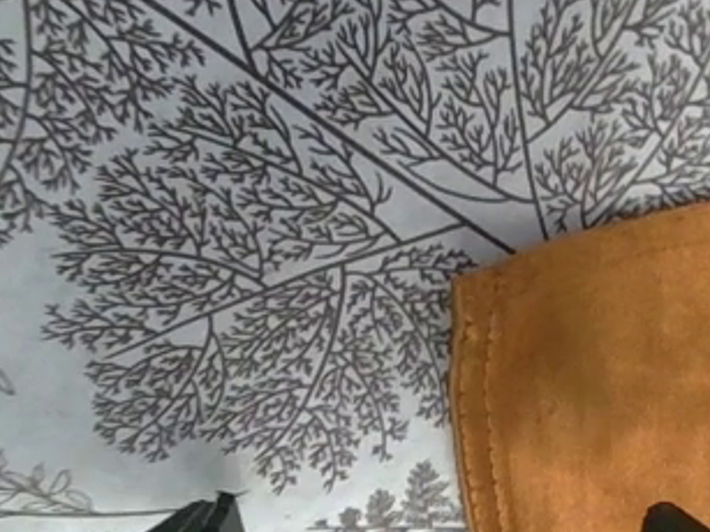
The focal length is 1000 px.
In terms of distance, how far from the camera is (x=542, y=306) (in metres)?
0.142

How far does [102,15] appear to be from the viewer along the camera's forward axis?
0.390 ft

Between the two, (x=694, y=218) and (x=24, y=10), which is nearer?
(x=24, y=10)

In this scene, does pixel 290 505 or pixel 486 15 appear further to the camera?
pixel 290 505

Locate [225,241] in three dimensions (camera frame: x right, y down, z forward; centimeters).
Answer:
(-1.7, -0.3, 13.4)

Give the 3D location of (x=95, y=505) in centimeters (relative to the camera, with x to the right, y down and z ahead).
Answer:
(-3.9, 3.6, 15.1)

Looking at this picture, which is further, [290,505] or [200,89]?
[290,505]

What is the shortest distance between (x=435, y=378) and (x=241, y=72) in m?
0.053

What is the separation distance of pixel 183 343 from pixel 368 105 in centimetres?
4.2

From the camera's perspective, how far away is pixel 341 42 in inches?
4.86

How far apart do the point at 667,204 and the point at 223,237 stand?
0.062 metres

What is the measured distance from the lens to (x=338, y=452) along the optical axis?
0.153 m

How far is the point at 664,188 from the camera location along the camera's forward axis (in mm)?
138

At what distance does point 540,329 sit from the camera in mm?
145

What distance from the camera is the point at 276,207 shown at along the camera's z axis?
132 millimetres

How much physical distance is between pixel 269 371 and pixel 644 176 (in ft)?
0.195

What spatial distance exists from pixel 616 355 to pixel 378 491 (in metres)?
0.044

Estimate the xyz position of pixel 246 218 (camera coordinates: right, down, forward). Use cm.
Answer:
(-1.4, -0.6, 13.3)

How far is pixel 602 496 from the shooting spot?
0.163m

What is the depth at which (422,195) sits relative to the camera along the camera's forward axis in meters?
0.134

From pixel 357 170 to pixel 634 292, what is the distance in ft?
0.150
